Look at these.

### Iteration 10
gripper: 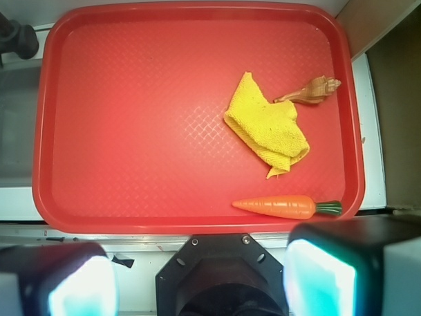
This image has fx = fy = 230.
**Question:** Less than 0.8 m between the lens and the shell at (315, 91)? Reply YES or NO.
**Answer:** YES.

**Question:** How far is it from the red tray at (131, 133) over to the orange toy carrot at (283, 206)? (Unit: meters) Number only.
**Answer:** 0.213

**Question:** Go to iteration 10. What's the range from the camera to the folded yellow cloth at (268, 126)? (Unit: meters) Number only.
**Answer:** 0.277


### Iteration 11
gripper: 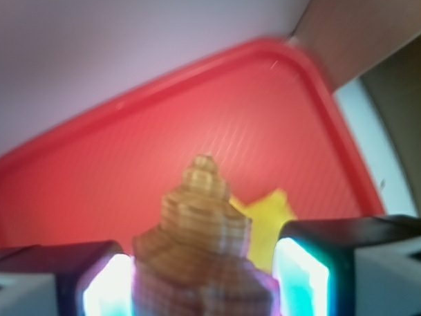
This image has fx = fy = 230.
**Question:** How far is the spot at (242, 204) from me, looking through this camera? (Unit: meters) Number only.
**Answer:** 0.238

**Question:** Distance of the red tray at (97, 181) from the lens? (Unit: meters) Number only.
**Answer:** 0.239

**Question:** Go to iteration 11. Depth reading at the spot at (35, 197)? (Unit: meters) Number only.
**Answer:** 0.239

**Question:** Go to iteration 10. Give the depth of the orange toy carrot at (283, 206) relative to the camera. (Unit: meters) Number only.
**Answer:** 0.277

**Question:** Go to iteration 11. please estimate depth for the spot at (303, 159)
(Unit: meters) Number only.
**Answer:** 0.240

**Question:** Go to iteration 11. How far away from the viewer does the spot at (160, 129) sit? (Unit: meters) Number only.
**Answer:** 0.241

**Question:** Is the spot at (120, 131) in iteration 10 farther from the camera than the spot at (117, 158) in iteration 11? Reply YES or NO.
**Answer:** YES.

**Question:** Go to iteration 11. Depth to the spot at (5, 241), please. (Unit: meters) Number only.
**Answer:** 0.238

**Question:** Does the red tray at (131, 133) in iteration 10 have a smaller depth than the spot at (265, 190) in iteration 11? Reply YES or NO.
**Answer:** NO.

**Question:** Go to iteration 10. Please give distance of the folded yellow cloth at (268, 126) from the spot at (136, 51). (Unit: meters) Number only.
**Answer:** 0.206

